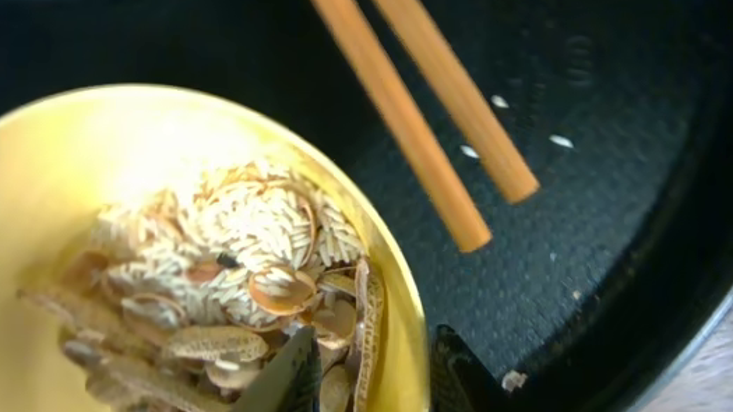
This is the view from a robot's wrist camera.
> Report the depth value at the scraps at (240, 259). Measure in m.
0.125
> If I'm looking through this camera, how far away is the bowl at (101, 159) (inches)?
4.7
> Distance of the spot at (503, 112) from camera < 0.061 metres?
no
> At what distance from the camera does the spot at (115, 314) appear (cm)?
12.8
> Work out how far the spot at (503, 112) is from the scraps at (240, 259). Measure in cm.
8.7
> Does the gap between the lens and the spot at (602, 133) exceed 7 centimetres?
yes
